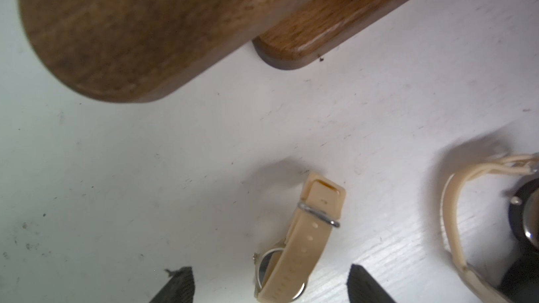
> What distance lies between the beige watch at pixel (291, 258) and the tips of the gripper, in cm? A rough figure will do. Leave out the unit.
1
